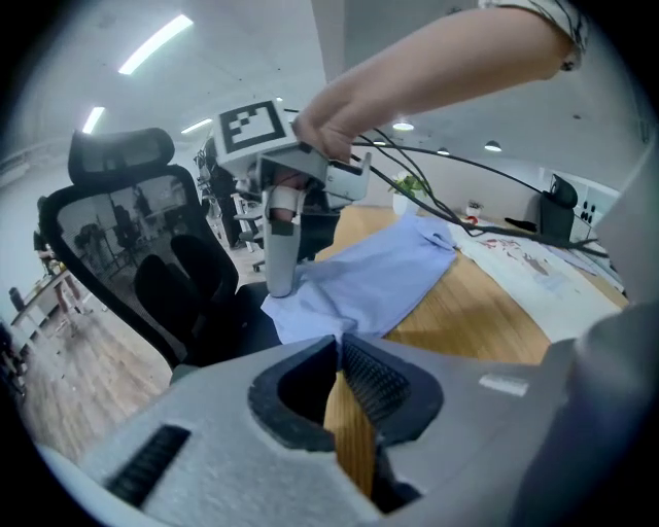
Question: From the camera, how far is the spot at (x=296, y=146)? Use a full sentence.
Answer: The camera is separated from the spot at (x=296, y=146) by 0.104 meters.

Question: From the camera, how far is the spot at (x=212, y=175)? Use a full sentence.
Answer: The camera is separated from the spot at (x=212, y=175) by 1.416 meters.

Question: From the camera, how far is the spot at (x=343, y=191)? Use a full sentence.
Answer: The camera is separated from the spot at (x=343, y=191) by 0.146 meters.

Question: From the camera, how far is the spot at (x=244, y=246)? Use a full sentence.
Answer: The camera is separated from the spot at (x=244, y=246) by 2.003 meters.

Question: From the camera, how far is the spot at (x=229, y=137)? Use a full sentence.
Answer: The camera is separated from the spot at (x=229, y=137) by 0.088 meters.

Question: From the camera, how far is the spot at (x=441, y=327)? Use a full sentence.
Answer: The camera is separated from the spot at (x=441, y=327) by 0.128 meters.

